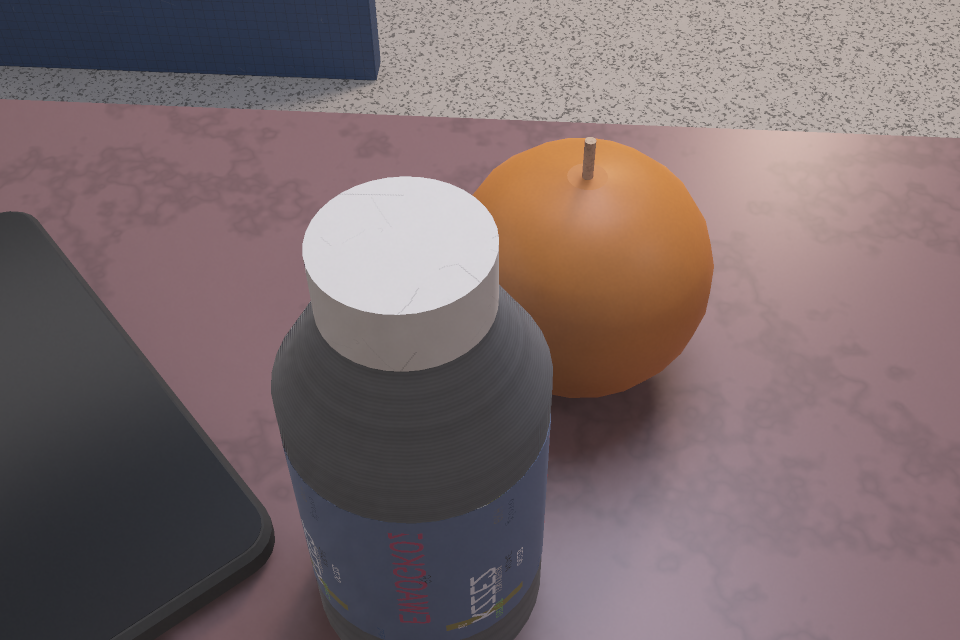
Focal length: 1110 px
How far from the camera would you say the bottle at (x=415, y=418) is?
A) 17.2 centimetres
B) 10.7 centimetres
A
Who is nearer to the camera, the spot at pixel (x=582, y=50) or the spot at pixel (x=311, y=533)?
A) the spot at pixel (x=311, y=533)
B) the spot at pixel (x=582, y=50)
A
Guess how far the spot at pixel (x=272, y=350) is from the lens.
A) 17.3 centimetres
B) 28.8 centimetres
B
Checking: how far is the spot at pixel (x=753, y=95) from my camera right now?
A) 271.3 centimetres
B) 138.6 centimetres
B
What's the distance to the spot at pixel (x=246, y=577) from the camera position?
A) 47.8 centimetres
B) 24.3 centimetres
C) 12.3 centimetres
B
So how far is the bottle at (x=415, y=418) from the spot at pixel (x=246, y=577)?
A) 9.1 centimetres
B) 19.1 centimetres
A
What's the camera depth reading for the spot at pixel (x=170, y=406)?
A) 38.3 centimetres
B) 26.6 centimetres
B
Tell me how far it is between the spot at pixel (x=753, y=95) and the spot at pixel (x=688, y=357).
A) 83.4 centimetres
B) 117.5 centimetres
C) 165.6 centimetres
B
